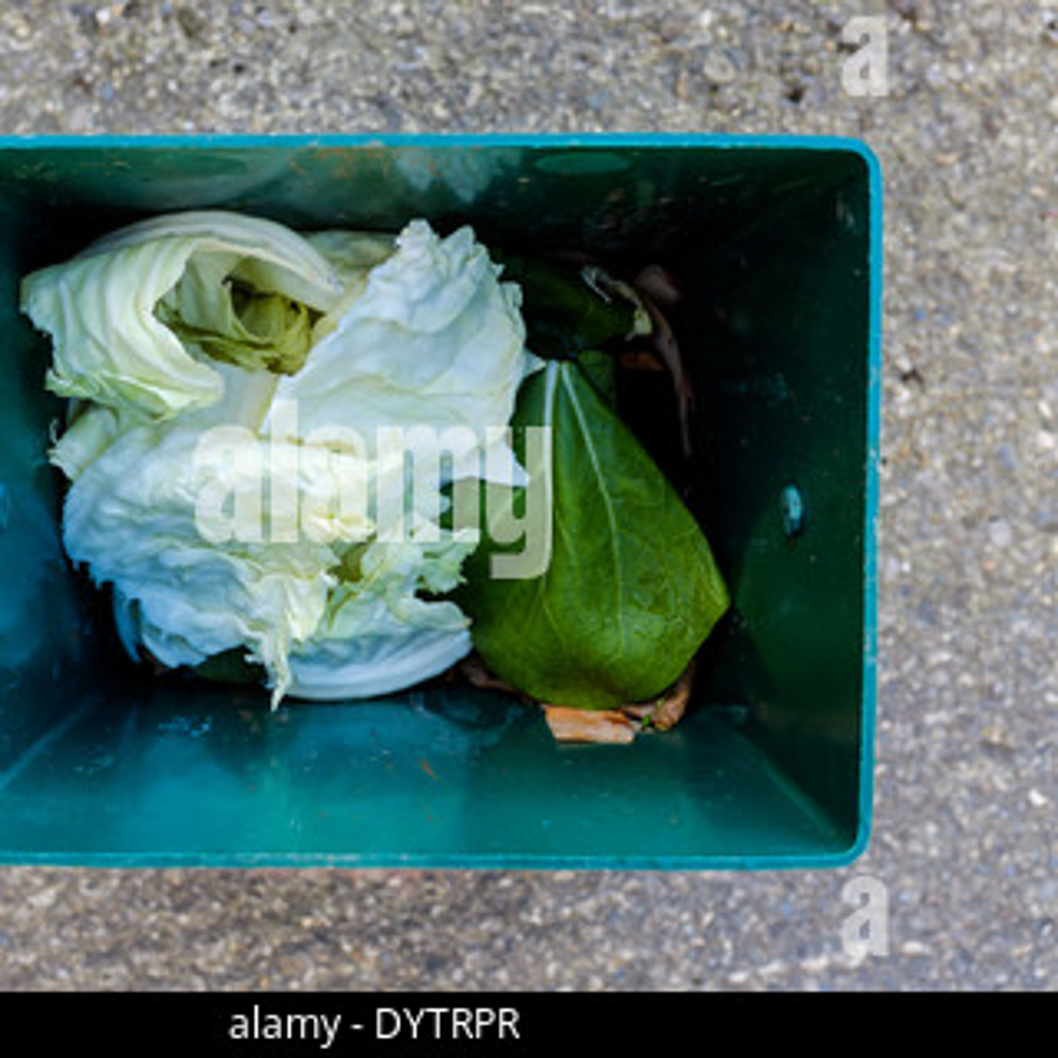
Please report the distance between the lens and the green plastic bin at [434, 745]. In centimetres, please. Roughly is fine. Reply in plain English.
The green plastic bin at [434, 745] has a depth from the camera of 57 cm.
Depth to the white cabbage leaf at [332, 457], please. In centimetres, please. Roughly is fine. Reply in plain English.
The z-distance from the camera to the white cabbage leaf at [332, 457] is 55 cm.
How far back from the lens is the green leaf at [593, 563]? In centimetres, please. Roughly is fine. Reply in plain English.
The green leaf at [593, 563] has a depth from the camera of 57 cm.
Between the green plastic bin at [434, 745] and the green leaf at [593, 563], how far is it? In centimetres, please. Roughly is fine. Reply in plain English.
A string stretched from the green leaf at [593, 563] to the green plastic bin at [434, 745] would measure 7 cm.
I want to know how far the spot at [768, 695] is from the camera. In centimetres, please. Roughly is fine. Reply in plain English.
The picture puts the spot at [768, 695] at a depth of 55 cm.
